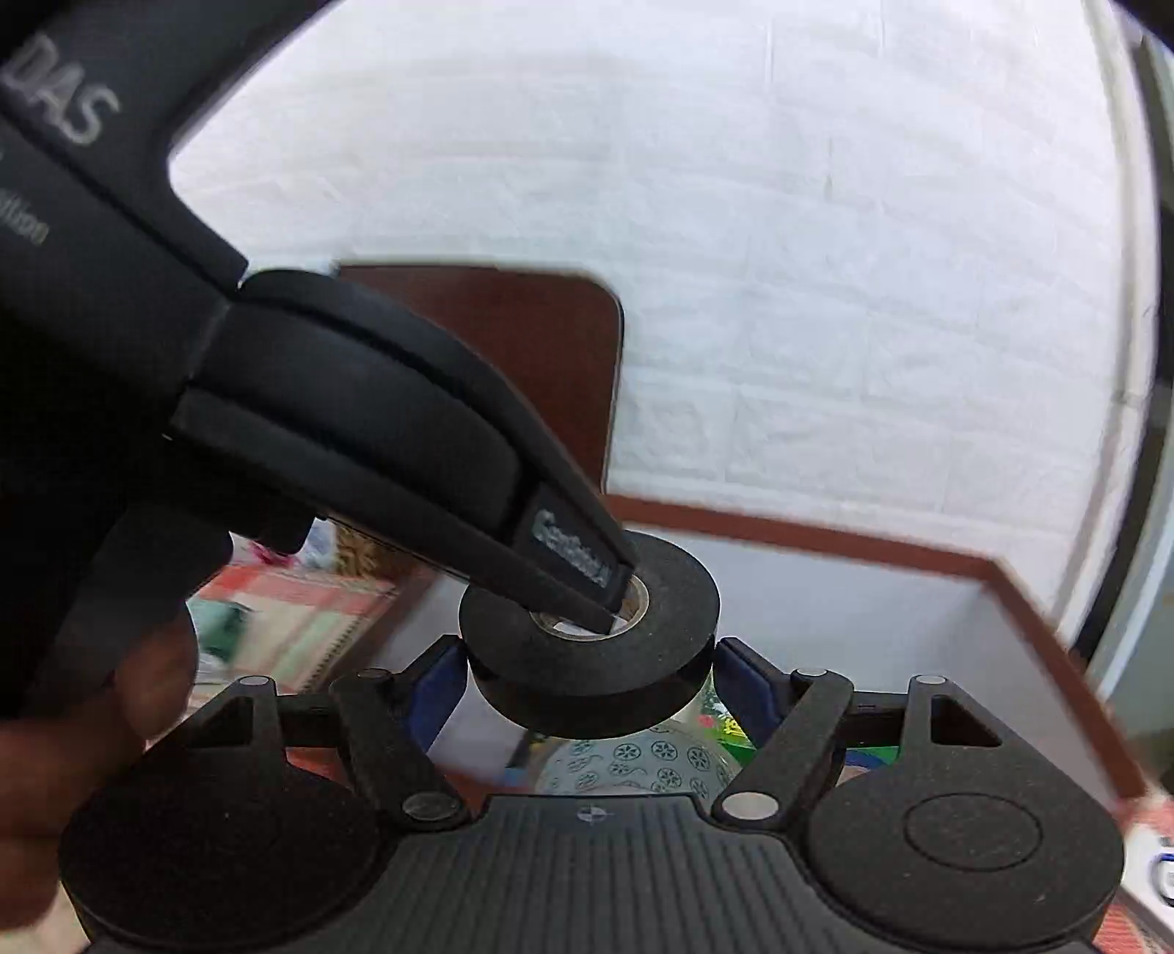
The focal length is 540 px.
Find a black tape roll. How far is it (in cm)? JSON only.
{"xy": [605, 687], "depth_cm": 10.5}
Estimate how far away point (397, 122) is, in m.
0.297
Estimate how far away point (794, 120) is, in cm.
29.4
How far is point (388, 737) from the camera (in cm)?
6.9
